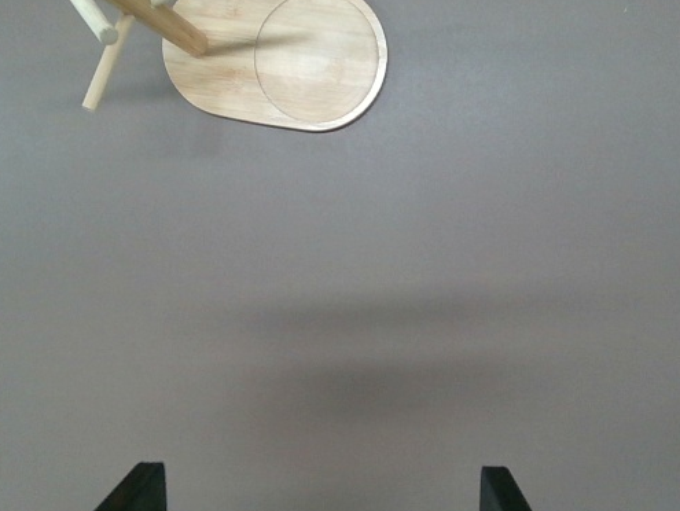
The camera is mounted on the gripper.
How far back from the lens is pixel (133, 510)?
Its depth is about 129 millimeters.

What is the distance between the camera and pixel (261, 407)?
About 576 millimeters.

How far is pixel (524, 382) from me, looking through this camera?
Maybe 542 millimeters.

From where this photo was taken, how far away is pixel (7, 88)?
Maybe 557 millimeters.

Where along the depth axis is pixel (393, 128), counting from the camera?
It's roughly 522 millimeters from the lens.

